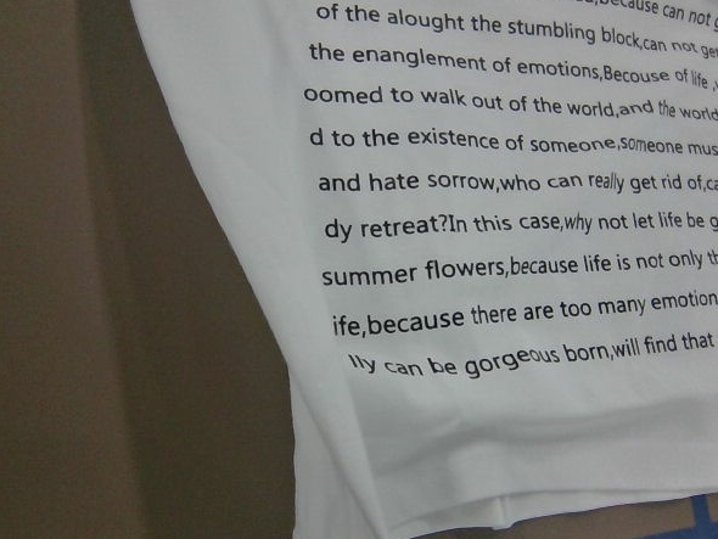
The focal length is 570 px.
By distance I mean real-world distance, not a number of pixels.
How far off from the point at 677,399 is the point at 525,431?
89 mm

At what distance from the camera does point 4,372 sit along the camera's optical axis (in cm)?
20.8

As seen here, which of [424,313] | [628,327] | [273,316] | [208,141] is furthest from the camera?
[628,327]

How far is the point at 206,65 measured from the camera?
235 millimetres

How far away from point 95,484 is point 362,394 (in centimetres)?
10.7

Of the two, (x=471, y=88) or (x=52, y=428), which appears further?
(x=471, y=88)

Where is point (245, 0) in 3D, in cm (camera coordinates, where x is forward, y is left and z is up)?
(25.7, 5.2, 12.2)

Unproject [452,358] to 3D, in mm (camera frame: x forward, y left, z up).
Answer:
(252, -41, -40)

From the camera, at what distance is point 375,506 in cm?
16.5

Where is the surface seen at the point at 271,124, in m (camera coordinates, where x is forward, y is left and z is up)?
(0.242, 0.037, 0.062)

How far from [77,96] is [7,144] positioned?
0.034m

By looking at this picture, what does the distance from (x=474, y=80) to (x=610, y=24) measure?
104 millimetres

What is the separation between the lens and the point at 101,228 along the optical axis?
0.229 metres

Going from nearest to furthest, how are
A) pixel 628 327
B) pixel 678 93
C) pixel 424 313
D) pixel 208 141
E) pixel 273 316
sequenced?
pixel 273 316, pixel 208 141, pixel 424 313, pixel 628 327, pixel 678 93

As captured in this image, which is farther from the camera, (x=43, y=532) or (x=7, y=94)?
(x=7, y=94)

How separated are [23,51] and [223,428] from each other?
7.01 inches

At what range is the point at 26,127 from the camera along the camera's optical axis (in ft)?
0.752

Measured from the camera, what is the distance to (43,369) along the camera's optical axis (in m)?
0.212

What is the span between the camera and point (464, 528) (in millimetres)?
245

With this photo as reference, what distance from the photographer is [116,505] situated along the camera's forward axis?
0.687 ft

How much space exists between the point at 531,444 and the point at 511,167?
0.134 metres

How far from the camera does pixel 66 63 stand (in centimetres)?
23.9

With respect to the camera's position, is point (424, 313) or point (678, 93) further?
point (678, 93)
